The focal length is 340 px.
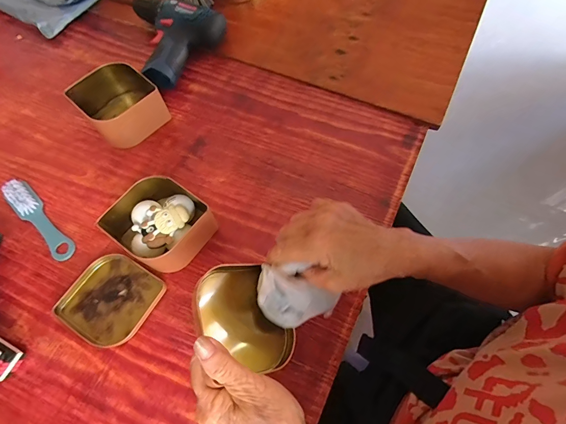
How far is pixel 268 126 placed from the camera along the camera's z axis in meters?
0.507

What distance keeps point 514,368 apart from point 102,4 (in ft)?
2.621

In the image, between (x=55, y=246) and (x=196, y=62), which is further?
(x=196, y=62)

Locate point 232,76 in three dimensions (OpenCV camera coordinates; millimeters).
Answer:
(-81, -220, 545)

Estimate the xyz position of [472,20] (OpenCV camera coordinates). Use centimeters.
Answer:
(31.9, -32.1, 56.4)

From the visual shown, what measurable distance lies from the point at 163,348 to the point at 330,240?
251 millimetres

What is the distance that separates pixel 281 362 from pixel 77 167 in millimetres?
404

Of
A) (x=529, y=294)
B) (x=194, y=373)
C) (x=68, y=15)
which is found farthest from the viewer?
(x=68, y=15)

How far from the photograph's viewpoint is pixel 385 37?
1.803ft

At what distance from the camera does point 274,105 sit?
52.1cm

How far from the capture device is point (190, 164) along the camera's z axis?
0.485 meters

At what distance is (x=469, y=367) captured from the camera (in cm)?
30.0

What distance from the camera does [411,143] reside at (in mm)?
489

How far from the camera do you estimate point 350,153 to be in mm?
486

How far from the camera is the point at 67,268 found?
1.423ft

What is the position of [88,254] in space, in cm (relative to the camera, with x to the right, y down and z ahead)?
(-25.4, 5.6, 43.9)

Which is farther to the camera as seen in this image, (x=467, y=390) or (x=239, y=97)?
(x=239, y=97)

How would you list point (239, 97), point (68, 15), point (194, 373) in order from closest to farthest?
1. point (194, 373)
2. point (239, 97)
3. point (68, 15)

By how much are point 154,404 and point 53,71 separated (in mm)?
547

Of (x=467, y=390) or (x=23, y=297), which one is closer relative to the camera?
(x=467, y=390)

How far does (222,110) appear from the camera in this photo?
52.3 cm

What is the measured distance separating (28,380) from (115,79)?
405 mm

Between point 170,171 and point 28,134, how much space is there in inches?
9.54
